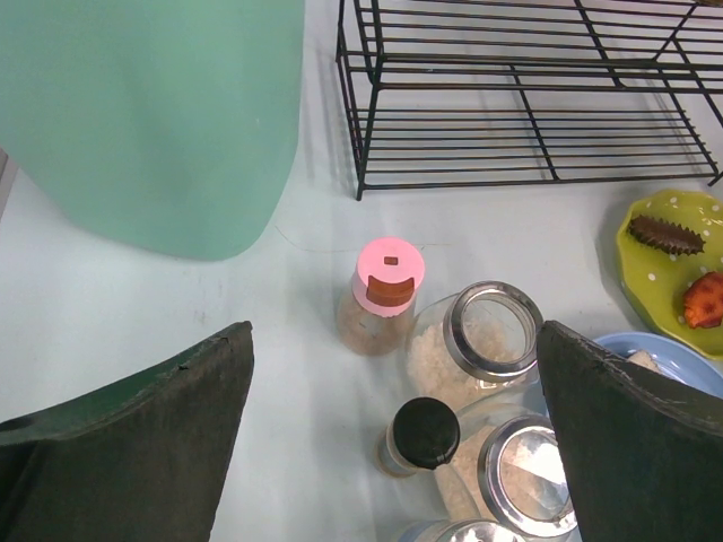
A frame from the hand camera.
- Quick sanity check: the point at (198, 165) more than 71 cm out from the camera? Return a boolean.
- false
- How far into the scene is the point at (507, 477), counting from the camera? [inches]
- 11.0 in
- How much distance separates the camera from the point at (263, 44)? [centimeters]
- 27.7 cm
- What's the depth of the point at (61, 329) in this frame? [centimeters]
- 39.6 cm
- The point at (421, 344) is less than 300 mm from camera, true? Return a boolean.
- false
